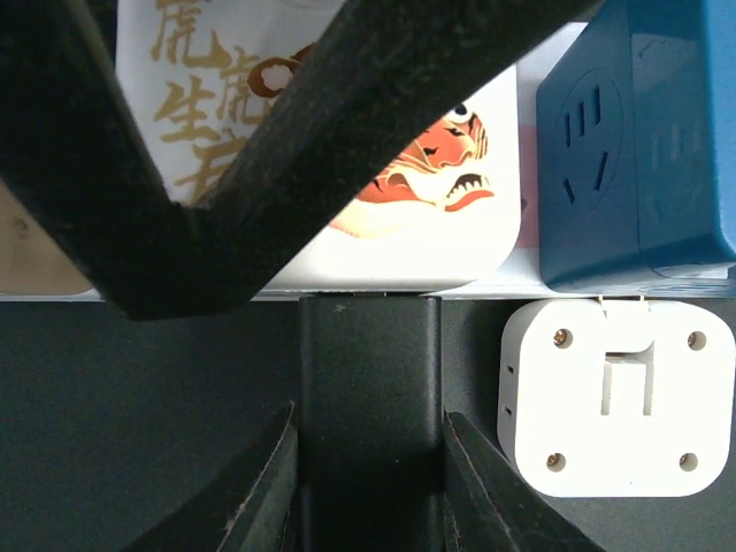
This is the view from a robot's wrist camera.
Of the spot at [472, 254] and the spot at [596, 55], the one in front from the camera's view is the spot at [472, 254].
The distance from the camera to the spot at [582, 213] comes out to 4 in.
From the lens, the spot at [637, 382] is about 5 in away.
